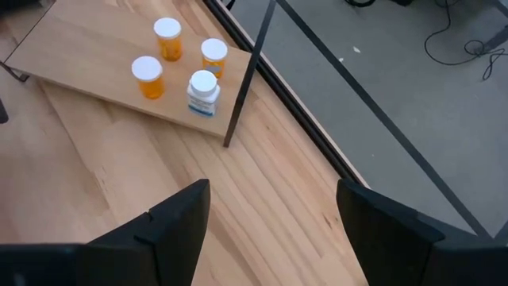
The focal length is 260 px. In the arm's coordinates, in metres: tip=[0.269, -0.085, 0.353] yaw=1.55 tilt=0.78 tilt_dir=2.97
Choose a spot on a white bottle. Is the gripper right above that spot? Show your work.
White bottle: at (203, 90)
Going straight down, the gripper lands at: (225, 237)
Offset right in the picture ≈ -0.050 m
Offset up in the picture ≈ 0.204 m
Picture right, in the arm's axes = (cos(yaw), sin(yaw)) = (cos(1.55), sin(1.55)) = (0.021, 1.000)
Picture up, in the arm's axes = (-sin(yaw), cos(yaw)) = (-1.000, 0.021)
Move = offset right × picture right + offset up × picture up = -0.050 × (0.021, 1.000) + 0.204 × (-1.000, 0.021) = (-0.205, -0.046) m
Target = tip + move = (0.269, -0.085) + (-0.205, -0.046) = (0.064, -0.131) m
Length of the move = √((-0.205)² + (-0.046)²) = 0.210 m
Lined up (within 0.02 m)? 0.210 ≥ 0.02, so no
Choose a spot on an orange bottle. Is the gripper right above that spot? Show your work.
Orange bottle: at (147, 67)
Going straight down, the gripper lands at: (225, 237)
Offset right in the picture ≈ -0.142 m
Offset up in the picture ≈ 0.246 m
Picture right, in the arm's axes = (cos(yaw), sin(yaw)) = (cos(1.55), sin(1.55)) = (0.021, 1.000)
Picture up, in the arm's axes = (-sin(yaw), cos(yaw)) = (-1.000, 0.021)
Move = offset right × picture right + offset up × picture up = -0.142 × (0.021, 1.000) + 0.246 × (-1.000, 0.021) = (-0.249, -0.137) m
Target = tip + move = (0.269, -0.085) + (-0.249, -0.137) = (0.020, -0.222) m
Length of the move = √((-0.249)² + (-0.137)²) = 0.284 m
Lined up (within 0.02 m)? 0.284 ≥ 0.02, so no
